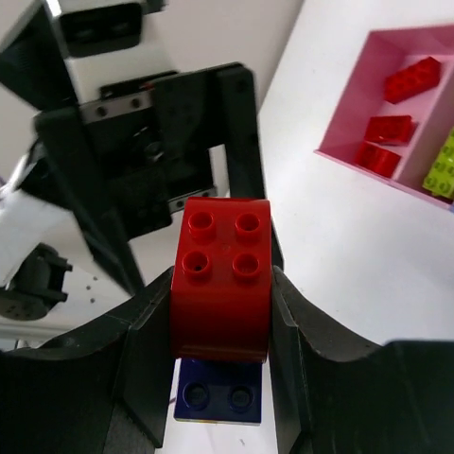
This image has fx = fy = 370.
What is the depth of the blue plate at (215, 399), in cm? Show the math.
True size ≈ 3.0 cm
Edges: (177, 389), (261, 394)
Size in the image = √((261 - 177)² + (394 - 389)²) = 84 px
Depth = focal length · true size / size in the image = 370 · 3.0 / 84 = 13.2 cm
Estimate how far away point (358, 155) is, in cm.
49.9
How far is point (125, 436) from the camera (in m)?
0.077
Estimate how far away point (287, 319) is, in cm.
8.9
